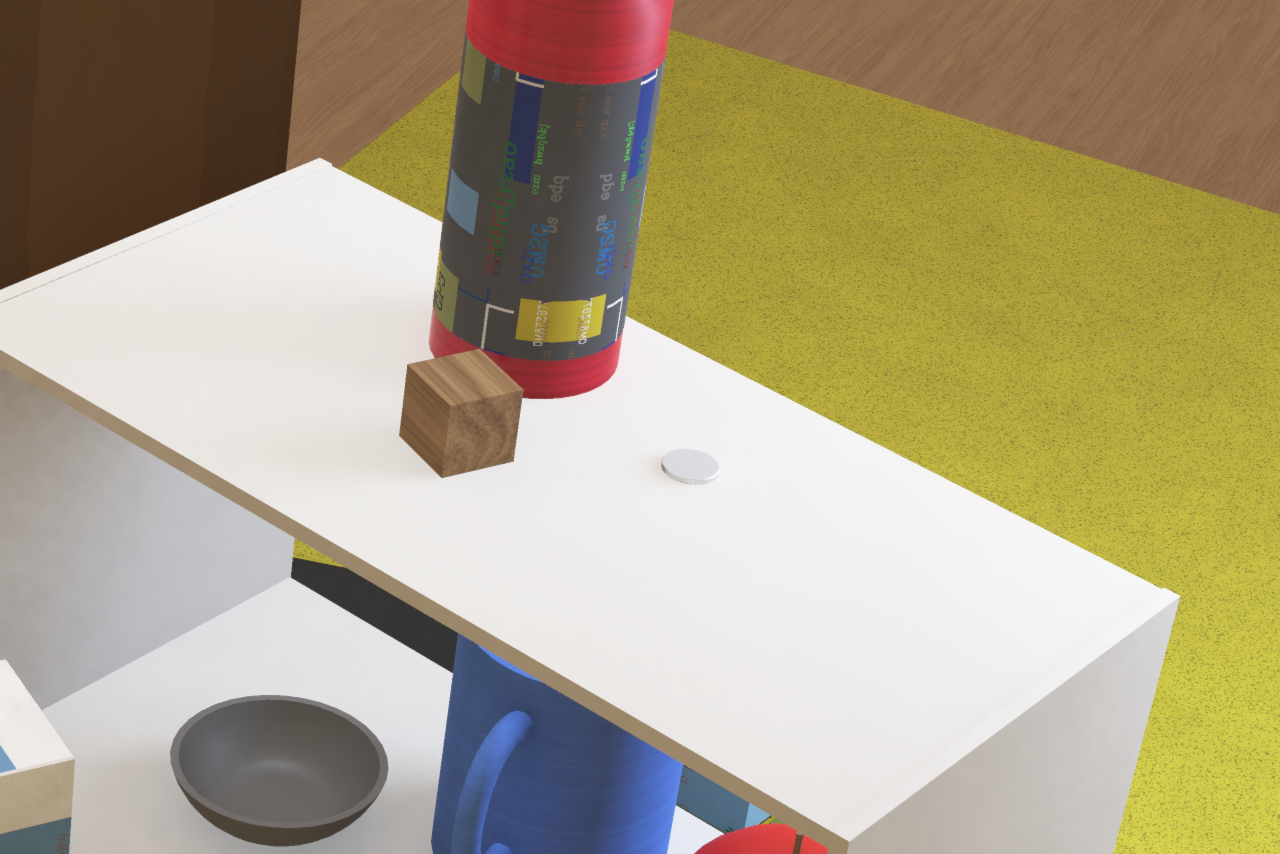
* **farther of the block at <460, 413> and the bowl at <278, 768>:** the bowl
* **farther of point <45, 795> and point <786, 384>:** point <786, 384>
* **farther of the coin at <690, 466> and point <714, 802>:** point <714, 802>
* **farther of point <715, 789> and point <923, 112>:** point <923, 112>
